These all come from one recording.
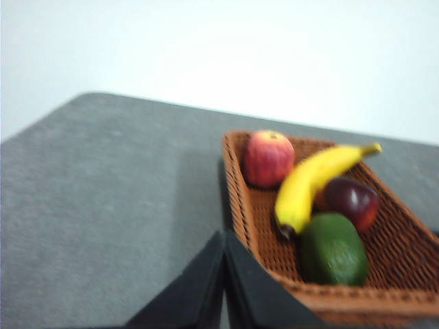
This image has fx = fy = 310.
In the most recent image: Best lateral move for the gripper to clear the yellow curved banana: left.
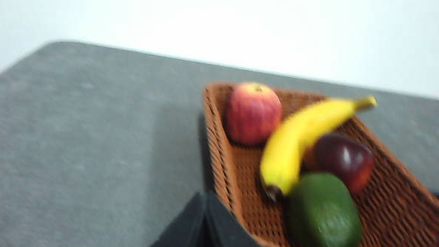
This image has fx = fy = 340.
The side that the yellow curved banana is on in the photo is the right.
